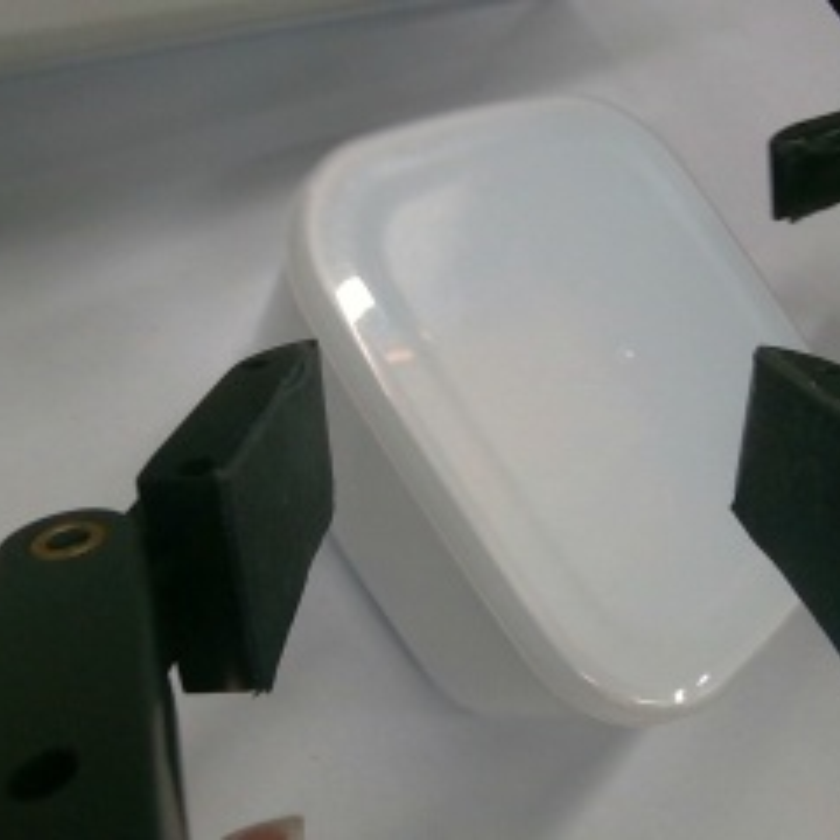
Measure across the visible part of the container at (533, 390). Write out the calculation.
Physical size ≈ 12.9 cm
Edge pixels: (512, 104), (614, 722)
Apparent size = √((614 - 512)² + (722 - 104)²) = 626 px
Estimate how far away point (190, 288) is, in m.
0.187
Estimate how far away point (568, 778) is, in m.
0.185
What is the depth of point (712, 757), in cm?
20.7
